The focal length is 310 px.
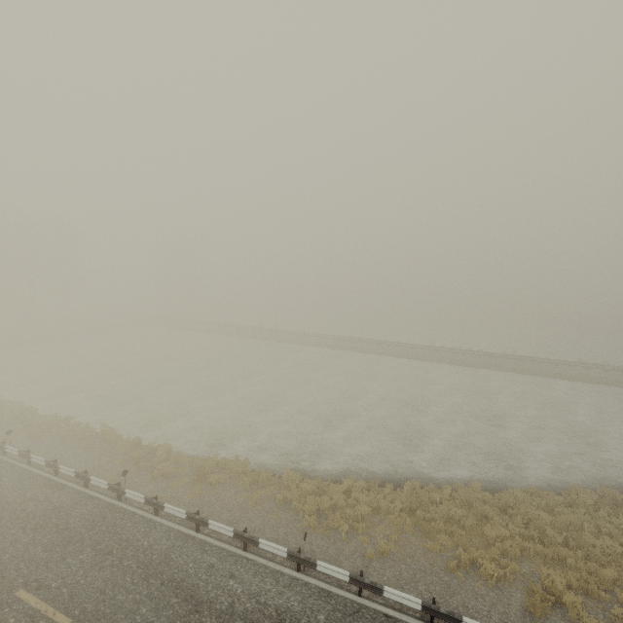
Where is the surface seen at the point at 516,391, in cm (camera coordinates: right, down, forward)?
(1817, 712, 2762)

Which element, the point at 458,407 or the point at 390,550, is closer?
the point at 390,550

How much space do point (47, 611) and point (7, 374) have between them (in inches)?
1154

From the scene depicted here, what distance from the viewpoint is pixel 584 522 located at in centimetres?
1244

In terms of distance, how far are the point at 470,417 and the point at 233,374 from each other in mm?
21078

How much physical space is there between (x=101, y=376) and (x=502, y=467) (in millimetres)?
32354

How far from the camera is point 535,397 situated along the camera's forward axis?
86.6 feet

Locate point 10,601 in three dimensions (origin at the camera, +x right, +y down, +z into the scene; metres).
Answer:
(-8.49, 8.16, 8.78)

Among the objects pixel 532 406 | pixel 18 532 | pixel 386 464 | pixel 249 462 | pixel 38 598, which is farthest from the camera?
pixel 532 406

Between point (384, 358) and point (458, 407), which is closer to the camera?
point (458, 407)

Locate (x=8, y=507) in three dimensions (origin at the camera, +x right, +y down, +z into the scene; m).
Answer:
(-11.84, 7.66, 12.16)

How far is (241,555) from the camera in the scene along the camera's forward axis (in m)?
10.5

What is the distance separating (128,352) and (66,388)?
1134cm

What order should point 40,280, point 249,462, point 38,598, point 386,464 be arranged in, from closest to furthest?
point 38,598
point 249,462
point 386,464
point 40,280

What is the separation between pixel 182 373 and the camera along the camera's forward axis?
3062 centimetres

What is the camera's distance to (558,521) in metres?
12.0

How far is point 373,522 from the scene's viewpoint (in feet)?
40.3

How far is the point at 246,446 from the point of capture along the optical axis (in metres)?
18.0

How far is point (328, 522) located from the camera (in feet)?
38.4

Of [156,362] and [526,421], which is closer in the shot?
[526,421]
